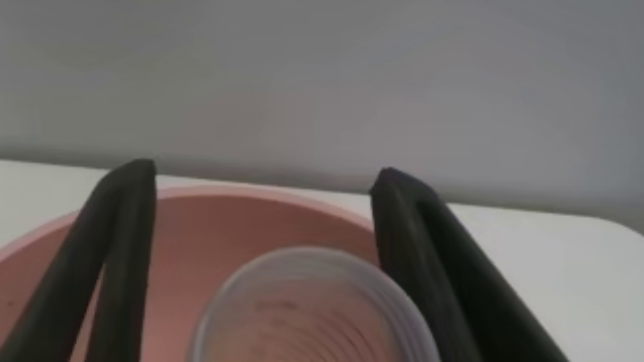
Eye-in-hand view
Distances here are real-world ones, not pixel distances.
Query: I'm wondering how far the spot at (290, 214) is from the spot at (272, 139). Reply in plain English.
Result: approx 81 mm
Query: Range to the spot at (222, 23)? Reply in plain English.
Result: That's 198 mm.
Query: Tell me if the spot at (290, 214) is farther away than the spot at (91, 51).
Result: No.
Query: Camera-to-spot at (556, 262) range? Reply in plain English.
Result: The camera is 258 mm from the spot at (556, 262).
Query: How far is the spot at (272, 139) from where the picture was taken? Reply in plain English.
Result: 239 mm, roughly.
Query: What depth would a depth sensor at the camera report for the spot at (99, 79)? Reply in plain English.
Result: I'd estimate 212 mm.
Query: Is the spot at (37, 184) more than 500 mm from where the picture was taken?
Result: No.
